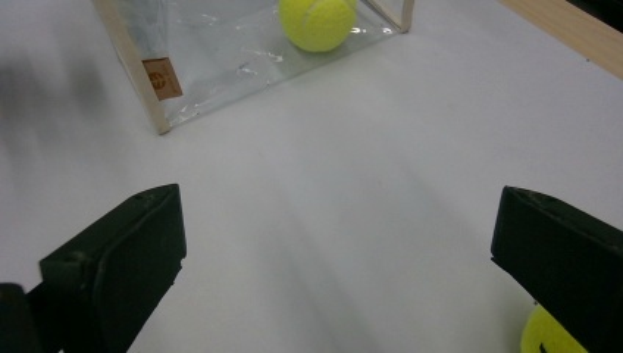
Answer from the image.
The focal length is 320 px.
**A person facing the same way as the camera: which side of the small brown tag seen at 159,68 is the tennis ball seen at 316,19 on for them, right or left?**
Right

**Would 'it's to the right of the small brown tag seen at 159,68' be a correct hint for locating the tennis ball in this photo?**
Yes

